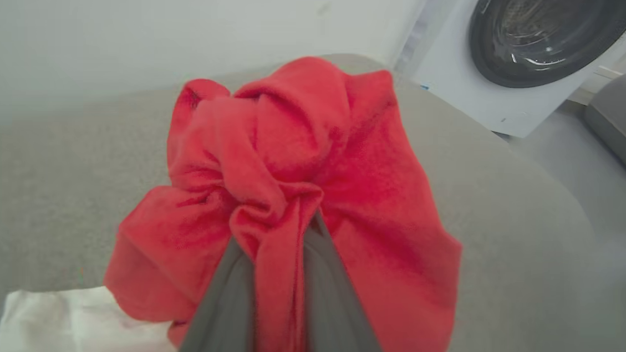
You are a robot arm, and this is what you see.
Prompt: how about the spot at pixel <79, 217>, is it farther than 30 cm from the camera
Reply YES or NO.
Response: NO

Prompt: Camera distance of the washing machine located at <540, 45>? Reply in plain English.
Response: In camera coordinates, the washing machine located at <540, 45> has a depth of 83.7 cm.

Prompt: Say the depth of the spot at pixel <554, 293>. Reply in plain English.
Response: The distance from the camera to the spot at pixel <554, 293> is 27.0 cm.

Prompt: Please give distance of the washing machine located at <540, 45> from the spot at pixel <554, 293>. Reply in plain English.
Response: Going straight from the washing machine located at <540, 45> to the spot at pixel <554, 293> covers 89.6 cm.

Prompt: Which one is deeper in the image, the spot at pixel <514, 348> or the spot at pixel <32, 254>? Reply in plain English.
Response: Between the spot at pixel <32, 254> and the spot at pixel <514, 348>, the greater distance from the camera belongs to the spot at pixel <514, 348>.

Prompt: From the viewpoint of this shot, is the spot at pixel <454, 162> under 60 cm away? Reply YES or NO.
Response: YES

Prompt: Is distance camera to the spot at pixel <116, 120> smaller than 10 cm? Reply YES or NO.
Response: NO

